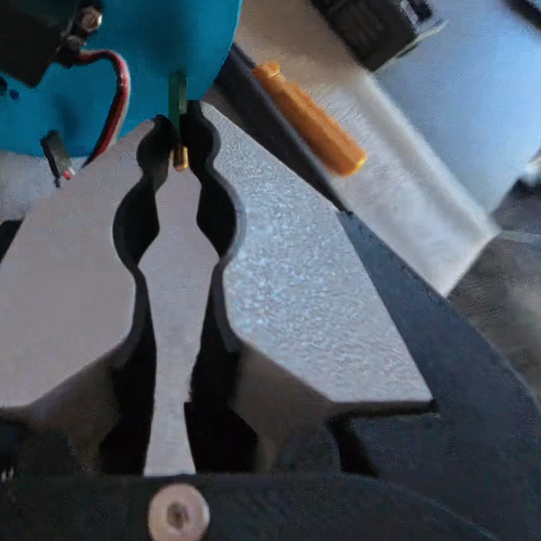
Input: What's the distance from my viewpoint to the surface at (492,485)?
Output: 0.068 m
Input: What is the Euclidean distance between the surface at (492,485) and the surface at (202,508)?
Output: 0.032 m
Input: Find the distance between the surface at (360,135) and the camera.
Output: 0.276 m
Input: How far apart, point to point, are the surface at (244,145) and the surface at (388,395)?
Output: 0.062 m
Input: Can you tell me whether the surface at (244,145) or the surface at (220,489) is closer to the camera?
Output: The surface at (220,489)
